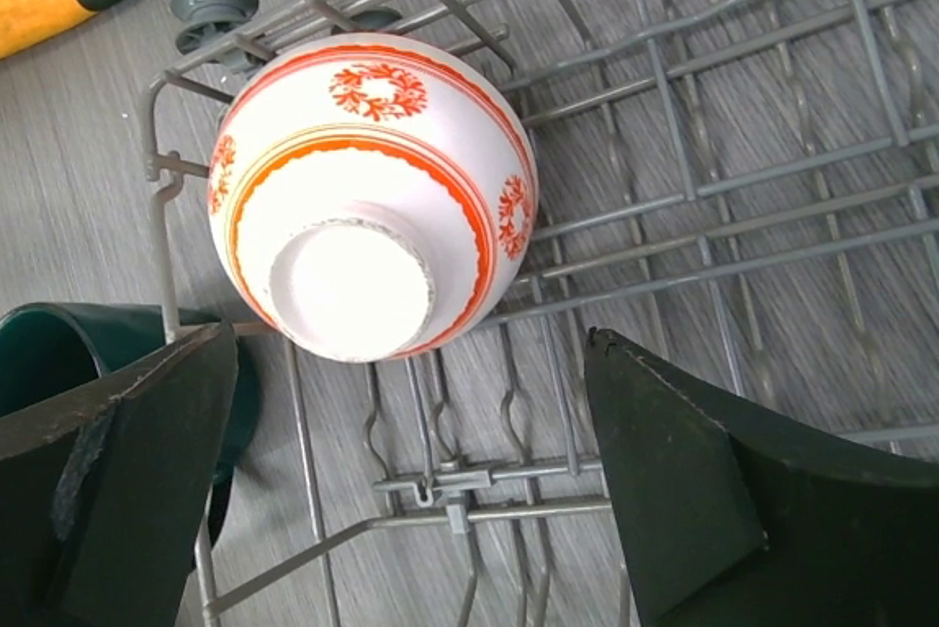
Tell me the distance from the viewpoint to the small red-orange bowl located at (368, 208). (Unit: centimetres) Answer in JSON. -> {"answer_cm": 17.0}
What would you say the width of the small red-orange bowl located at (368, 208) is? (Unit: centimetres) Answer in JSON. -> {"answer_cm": 10.3}
